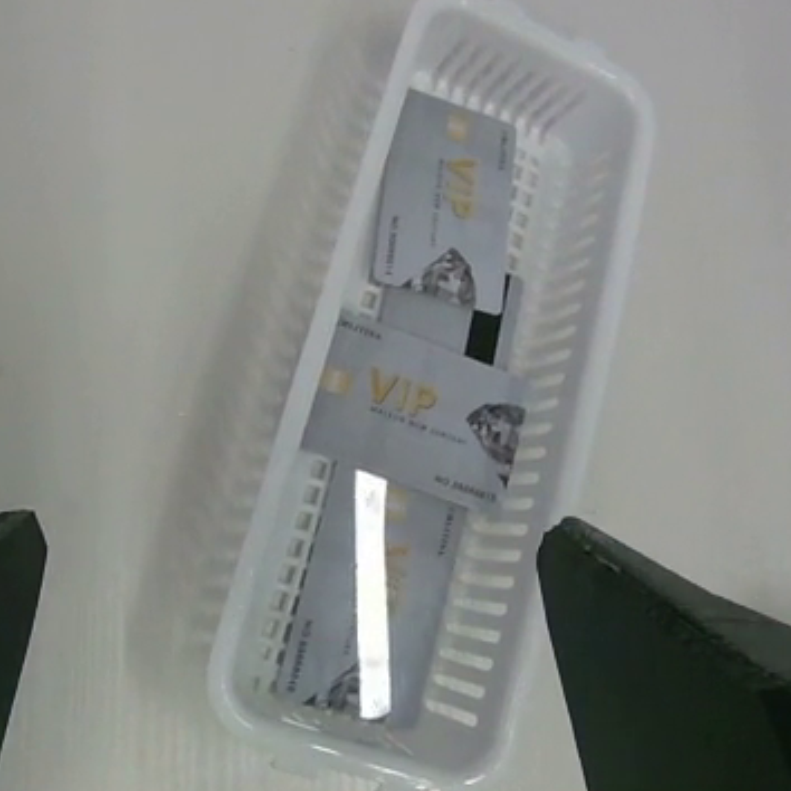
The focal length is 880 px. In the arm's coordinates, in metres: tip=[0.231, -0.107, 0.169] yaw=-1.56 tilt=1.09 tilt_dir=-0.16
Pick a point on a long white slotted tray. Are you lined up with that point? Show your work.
Long white slotted tray: pixel (474, 52)
Spot straight below the gripper: (150, 570)
Offset right in the image ≈ 0.115 m
Offset up in the image ≈ 0.196 m
Image right, in the arm's axes = (cos(yaw), sin(yaw)) = (cos(-1.56), sin(-1.56)) = (0.011, -1.000)
Image up, in the arm's axes = (-sin(yaw), cos(yaw)) = (1.000, 0.011)
Move = offset right · image right + offset up · image up = 0.115 · (0.011, -1.000) + 0.196 · (1.000, 0.011) = (0.197, -0.113) m
Goal = tip + move = (0.231, -0.107) + (0.197, -0.113) = (0.428, -0.220) m
Length of the move = √(0.197² + (-0.113)²) = 0.227 m
Lined up (within 0.02 m)? 0.227 ≥ 0.02, so no
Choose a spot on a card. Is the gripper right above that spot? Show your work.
Card: pixel (443, 215)
Spot straight below the gripper: (150, 570)
Offset right in the image ≈ 0.109 m
Offset up in the image ≈ 0.136 m
Image right, in the arm's axes = (cos(yaw), sin(yaw)) = (cos(-1.56), sin(-1.56)) = (0.011, -1.000)
Image up, in the arm's axes = (-sin(yaw), cos(yaw)) = (1.000, 0.011)
Move = offset right · image right + offset up · image up = 0.109 · (0.011, -1.000) + 0.136 · (1.000, 0.011) = (0.137, -0.108) m
Goal = tip + move = (0.231, -0.107) + (0.137, -0.108) = (0.368, -0.215) m
Length of the move = √(0.137² + (-0.108)²) = 0.174 m
Lined up (within 0.02 m)? 0.174 ≥ 0.02, so no
